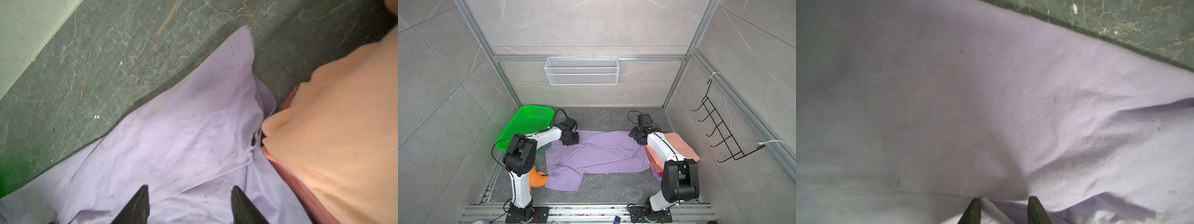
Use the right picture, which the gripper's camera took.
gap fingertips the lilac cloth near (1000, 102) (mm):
65
